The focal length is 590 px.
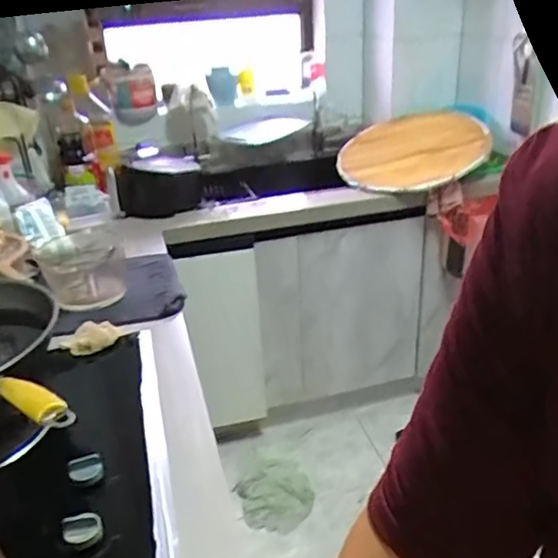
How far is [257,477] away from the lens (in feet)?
5.84

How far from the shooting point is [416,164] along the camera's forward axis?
1.79 metres

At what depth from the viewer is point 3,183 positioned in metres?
1.34

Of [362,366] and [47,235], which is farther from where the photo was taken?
[362,366]

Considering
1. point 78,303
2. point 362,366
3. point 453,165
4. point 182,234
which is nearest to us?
point 78,303

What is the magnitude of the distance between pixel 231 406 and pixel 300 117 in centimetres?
121.8

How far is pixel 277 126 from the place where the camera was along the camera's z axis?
7.715 feet

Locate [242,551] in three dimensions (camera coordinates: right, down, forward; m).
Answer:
(-0.098, 0.731, 1.587)

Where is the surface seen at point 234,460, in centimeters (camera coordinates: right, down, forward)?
(-13.6, 55.8, 182.4)

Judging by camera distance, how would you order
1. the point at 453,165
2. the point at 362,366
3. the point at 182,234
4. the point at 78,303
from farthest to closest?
1. the point at 362,366
2. the point at 453,165
3. the point at 182,234
4. the point at 78,303

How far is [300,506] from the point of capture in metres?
1.69

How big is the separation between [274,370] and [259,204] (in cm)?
51.2

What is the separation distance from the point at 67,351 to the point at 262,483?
0.96 meters

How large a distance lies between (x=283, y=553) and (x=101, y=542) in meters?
1.03

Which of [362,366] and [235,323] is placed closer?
[235,323]

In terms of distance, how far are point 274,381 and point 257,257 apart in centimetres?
43.5

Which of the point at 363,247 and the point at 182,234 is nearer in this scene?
the point at 182,234

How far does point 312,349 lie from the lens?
6.150 ft

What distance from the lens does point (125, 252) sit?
4.587 feet

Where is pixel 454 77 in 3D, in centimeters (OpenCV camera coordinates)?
(59.2, -68.0, 199.3)

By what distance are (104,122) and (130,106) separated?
229 mm

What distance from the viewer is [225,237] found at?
1586mm

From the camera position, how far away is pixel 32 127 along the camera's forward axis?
5.015ft
